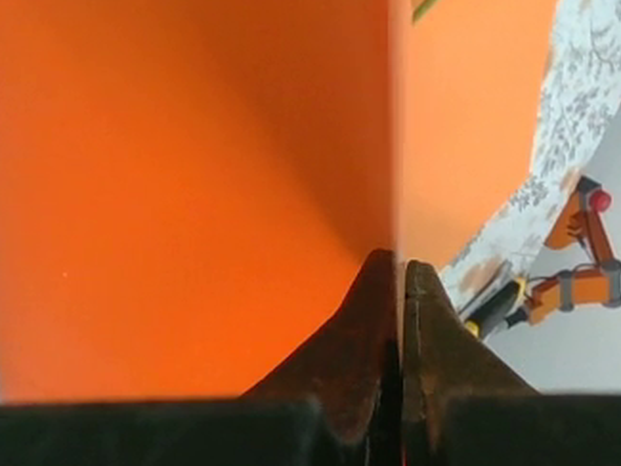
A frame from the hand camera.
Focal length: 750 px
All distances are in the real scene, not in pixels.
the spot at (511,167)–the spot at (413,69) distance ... 0.228 m
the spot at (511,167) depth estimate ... 0.608 m
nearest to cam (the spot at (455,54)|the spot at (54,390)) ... the spot at (54,390)
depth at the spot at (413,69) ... 0.411 m
